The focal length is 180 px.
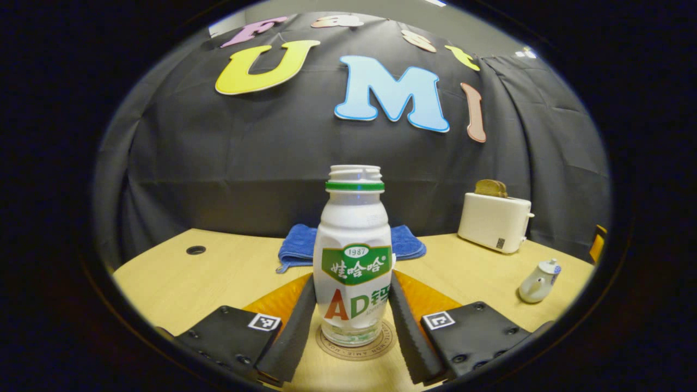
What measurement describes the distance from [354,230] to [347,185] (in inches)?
1.21

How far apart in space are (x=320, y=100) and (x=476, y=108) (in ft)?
2.19

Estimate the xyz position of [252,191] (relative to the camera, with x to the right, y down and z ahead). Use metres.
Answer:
(-0.257, -0.020, 0.419)

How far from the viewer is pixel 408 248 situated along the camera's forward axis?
39.2cm

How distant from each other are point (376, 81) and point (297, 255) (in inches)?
23.67

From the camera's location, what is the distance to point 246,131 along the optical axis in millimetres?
383

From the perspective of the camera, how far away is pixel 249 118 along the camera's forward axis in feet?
1.24

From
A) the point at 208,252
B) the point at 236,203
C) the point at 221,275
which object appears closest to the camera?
the point at 221,275

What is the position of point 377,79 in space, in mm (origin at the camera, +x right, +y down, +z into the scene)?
(93, -439, 434)

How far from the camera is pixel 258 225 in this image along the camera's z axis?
1.464ft

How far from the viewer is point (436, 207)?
0.53 meters

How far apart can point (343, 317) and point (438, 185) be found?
21.07 inches

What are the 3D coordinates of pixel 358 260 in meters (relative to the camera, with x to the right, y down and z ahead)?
(0.006, 0.043, 0.101)

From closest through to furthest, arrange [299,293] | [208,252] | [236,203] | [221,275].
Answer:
[299,293] → [221,275] → [208,252] → [236,203]

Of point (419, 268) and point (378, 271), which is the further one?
point (419, 268)

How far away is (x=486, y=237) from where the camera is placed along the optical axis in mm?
374

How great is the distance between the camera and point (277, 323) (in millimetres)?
61

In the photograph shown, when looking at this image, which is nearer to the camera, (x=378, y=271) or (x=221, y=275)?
(x=378, y=271)

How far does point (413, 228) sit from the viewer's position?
53.3cm

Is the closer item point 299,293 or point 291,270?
point 299,293

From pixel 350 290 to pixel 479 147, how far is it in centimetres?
76.2

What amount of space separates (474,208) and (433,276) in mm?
296

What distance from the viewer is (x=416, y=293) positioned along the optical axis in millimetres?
98
